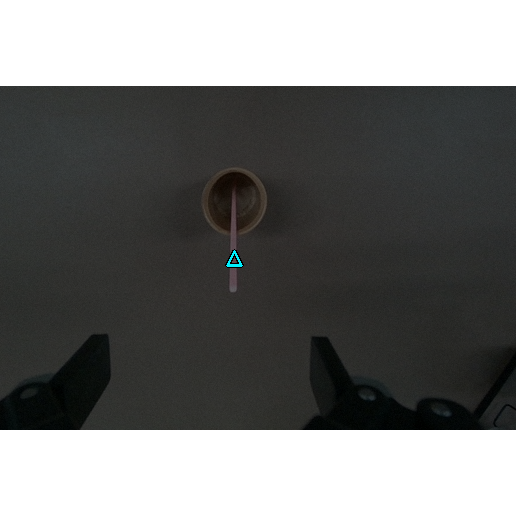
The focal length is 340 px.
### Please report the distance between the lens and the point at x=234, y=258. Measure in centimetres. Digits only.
38.6

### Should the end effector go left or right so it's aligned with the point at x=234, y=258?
right

